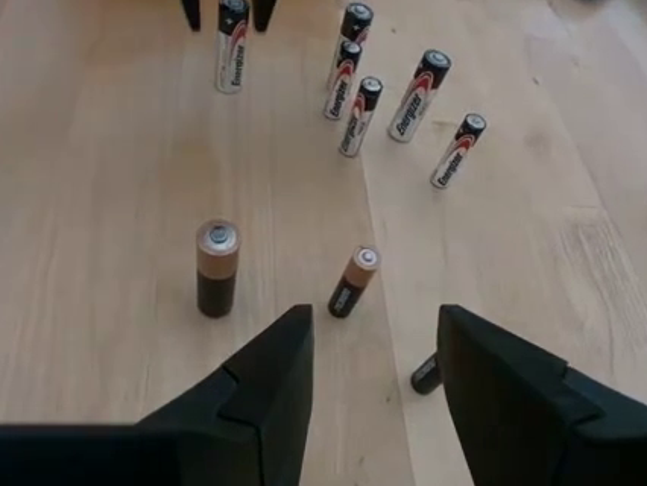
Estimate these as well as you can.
To fit around the copper-topped battery at 217,237, the fingers should spread 1.2 centimeters.
The copper-topped battery at 217,237 is at a depth of 15.3 centimeters.
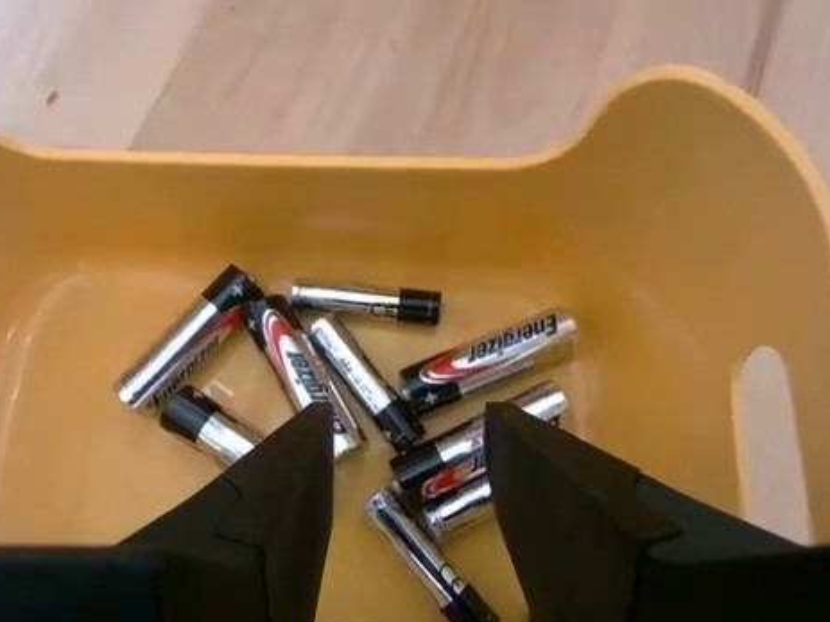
To fit around the copper-and-black battery at 212,319, the fingers should spread 1.4 centimeters.
The copper-and-black battery at 212,319 is at a depth of 16.9 centimeters.
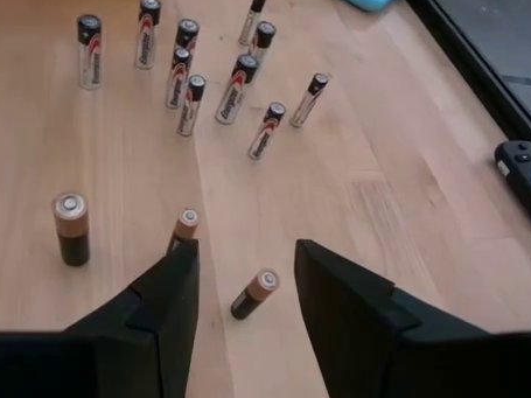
The copper-topped battery at 188,222 is at a depth of 16.7 centimeters.
